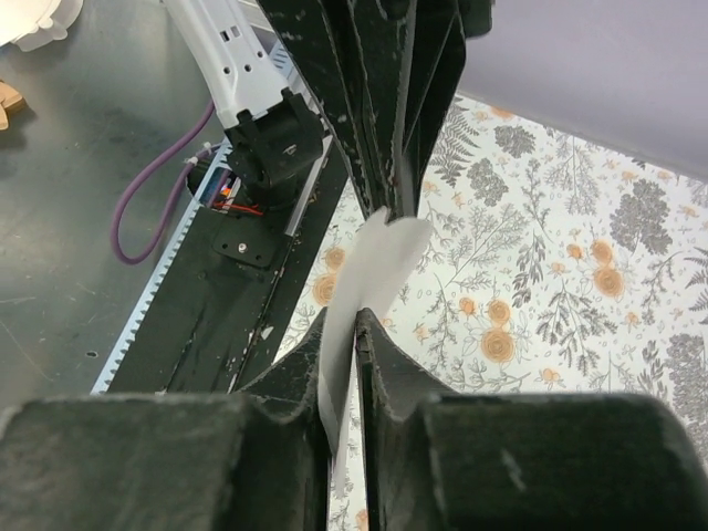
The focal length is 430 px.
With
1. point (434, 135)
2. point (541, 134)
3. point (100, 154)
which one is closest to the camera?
point (434, 135)

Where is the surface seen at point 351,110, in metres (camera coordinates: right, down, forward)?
(0.000, -0.046, 0.125)

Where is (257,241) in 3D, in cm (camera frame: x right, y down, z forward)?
(-10.9, -2.9, 49.7)

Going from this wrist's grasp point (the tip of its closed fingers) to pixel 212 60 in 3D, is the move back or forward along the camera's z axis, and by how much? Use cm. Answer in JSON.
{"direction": "forward", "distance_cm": 21.3}

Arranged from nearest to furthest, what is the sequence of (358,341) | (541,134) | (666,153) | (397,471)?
(397,471) → (358,341) → (541,134) → (666,153)

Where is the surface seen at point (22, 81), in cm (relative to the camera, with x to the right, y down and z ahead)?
(-41.6, -23.5, 54.3)

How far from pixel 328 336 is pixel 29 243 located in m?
0.499

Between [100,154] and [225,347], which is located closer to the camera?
[225,347]

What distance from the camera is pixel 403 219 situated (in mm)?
144

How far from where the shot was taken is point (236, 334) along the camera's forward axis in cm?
46.2

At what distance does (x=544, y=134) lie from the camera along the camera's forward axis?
62.6 cm

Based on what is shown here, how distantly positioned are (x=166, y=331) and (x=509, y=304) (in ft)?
1.276

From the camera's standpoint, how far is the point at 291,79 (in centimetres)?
59.9

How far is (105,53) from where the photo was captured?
0.576 metres

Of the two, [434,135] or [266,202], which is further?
[266,202]

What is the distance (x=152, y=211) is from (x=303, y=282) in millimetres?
195

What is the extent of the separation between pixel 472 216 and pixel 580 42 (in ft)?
0.914

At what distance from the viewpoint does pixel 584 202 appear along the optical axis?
0.589 m

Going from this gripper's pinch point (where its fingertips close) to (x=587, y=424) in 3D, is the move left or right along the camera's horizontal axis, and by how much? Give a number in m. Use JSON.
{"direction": "right", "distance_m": 0.020}

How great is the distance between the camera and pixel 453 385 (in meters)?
0.473

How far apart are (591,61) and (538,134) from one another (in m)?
0.113

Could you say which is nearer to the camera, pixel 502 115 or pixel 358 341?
pixel 358 341

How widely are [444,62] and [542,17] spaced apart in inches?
20.57

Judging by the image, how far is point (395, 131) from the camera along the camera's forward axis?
0.413ft

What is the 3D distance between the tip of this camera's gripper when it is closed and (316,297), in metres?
0.344

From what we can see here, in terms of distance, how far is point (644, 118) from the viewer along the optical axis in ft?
2.107

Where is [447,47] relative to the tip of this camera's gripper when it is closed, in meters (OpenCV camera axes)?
(0.036, -0.096, 0.004)
